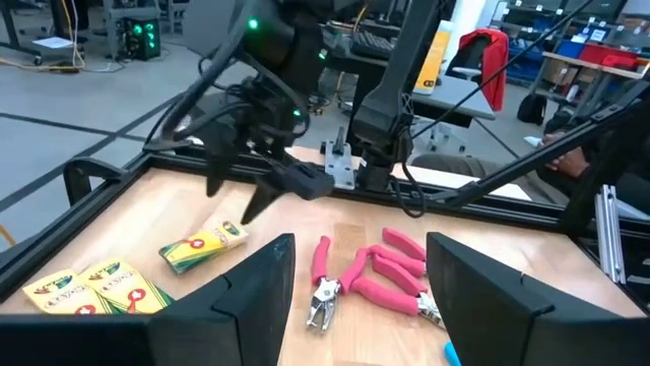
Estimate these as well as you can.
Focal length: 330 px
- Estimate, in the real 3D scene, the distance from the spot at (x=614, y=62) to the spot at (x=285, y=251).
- approx. 492.4 cm
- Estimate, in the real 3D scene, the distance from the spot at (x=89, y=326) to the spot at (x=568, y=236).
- approx. 70.2 cm
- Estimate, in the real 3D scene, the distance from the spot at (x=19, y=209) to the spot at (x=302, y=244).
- approx. 188.2 cm
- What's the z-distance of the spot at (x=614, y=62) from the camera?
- approx. 358.7 cm
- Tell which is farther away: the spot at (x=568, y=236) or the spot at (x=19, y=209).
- the spot at (x=19, y=209)
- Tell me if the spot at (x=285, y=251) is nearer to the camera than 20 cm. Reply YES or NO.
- YES
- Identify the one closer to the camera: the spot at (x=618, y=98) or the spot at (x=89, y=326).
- the spot at (x=89, y=326)
